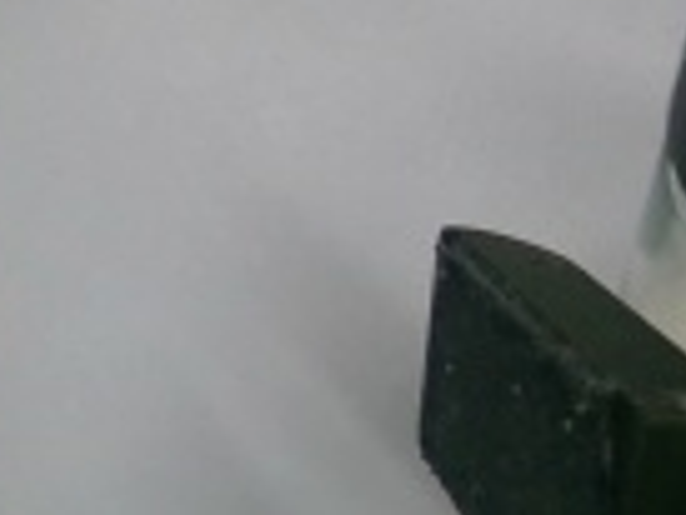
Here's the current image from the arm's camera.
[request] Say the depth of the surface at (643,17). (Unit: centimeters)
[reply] Maybe 20.9 cm.
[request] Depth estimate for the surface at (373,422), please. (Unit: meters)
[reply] Somewhere near 0.175 m.
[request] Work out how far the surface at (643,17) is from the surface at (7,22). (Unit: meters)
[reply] ~0.125 m
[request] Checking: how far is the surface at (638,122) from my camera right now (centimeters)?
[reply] Roughly 19.8 cm from the viewpoint.
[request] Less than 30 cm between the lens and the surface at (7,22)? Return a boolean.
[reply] true
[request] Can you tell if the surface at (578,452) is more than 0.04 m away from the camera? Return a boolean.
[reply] true
